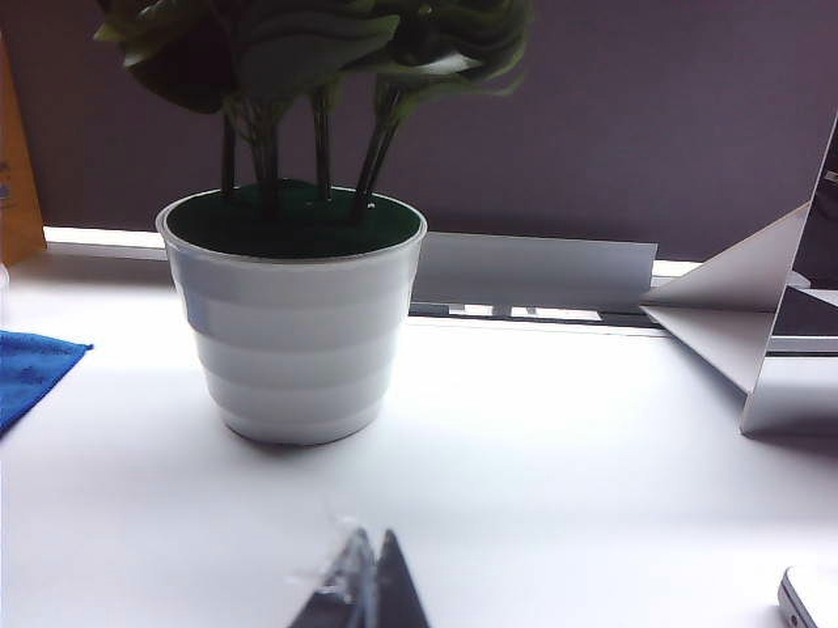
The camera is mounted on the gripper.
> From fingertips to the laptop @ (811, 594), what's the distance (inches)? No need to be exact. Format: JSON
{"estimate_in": 11}
